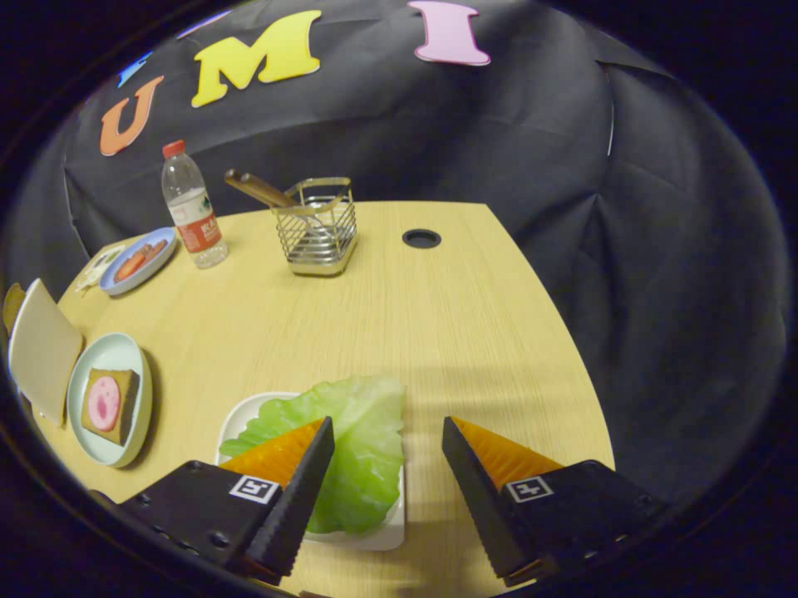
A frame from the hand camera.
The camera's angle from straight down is 42 degrees.
